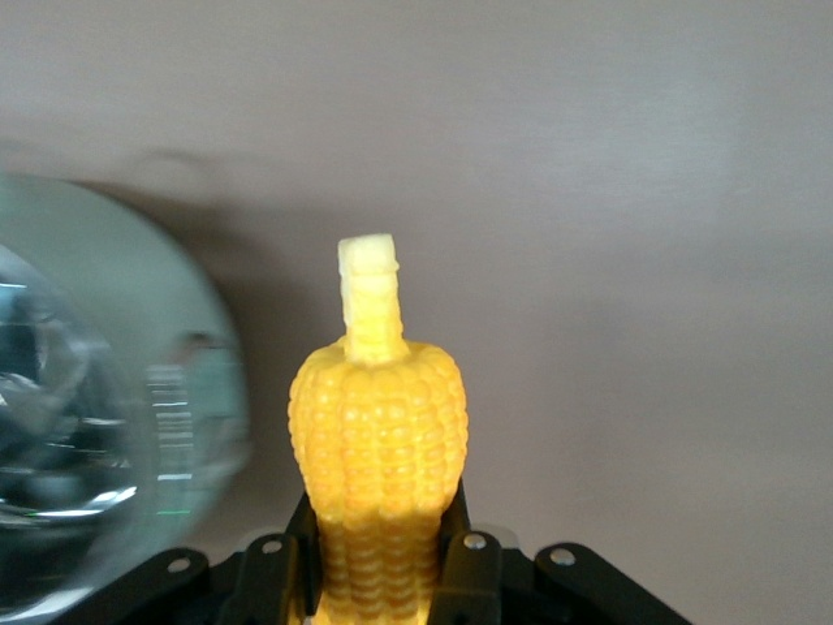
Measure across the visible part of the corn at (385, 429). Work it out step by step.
Real span ≈ 4.5 cm
Edges: (290, 429), (466, 429)
Span in pixels = 466 − 290 = 176 px
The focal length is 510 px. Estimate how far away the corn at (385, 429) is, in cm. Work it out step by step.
Depth = focal length × real span ÷ span in pixels = 510 × 4.5 ÷ 176 = 13.0 cm
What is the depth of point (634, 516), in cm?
37.7
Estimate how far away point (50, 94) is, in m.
0.311
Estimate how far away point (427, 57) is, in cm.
30.2
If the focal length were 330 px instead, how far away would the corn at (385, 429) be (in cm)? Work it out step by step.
Depth = focal length × real span ÷ span in pixels = 330 × 4.5 ÷ 176 = 8.4 cm
